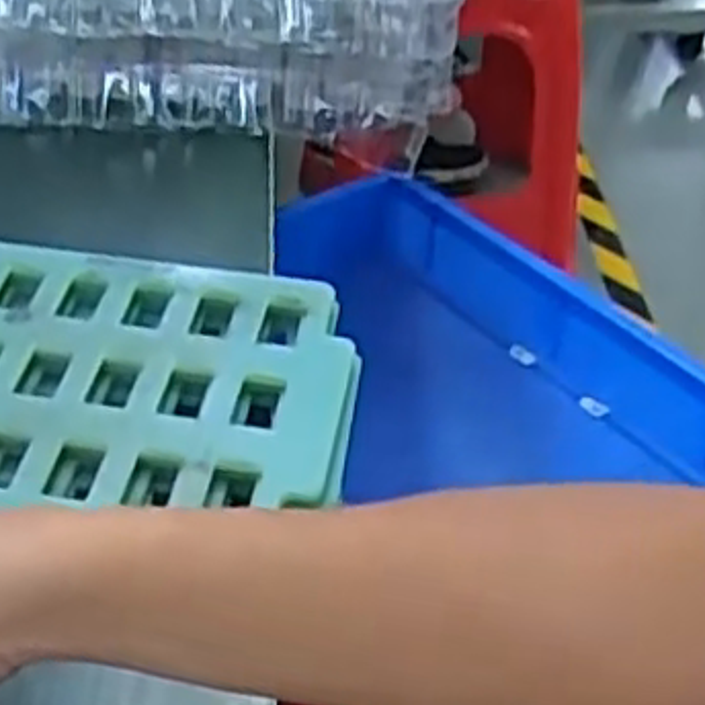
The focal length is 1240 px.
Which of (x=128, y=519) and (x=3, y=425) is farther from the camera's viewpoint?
(x=3, y=425)

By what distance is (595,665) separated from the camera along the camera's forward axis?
353 mm

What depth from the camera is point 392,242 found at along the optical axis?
3.274 ft

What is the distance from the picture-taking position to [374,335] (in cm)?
96.3

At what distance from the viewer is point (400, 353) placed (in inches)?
37.82

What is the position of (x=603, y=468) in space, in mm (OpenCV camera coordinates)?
(182, 85, 929)

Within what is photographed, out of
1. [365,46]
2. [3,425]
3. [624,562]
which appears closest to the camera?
[624,562]

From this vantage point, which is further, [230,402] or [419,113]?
[419,113]

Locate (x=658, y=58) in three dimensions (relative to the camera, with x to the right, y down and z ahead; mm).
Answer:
(566, -547, 2385)

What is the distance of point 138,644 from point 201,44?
440 millimetres

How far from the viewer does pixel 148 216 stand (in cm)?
76.7

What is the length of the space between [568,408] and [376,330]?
156mm

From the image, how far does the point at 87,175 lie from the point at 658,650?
0.510m

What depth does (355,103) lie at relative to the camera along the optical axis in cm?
75.4

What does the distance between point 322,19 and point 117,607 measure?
1.435 feet

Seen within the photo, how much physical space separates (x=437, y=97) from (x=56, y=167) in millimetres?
235

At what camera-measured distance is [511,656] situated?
355mm

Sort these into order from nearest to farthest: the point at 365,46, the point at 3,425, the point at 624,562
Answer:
the point at 624,562 → the point at 3,425 → the point at 365,46

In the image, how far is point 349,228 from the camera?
0.979 metres

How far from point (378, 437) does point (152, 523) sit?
0.564 m

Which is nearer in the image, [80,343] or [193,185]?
[80,343]

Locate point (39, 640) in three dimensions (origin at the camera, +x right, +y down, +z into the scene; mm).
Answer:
(-91, 84, 356)

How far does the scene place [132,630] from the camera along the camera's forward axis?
0.359 meters
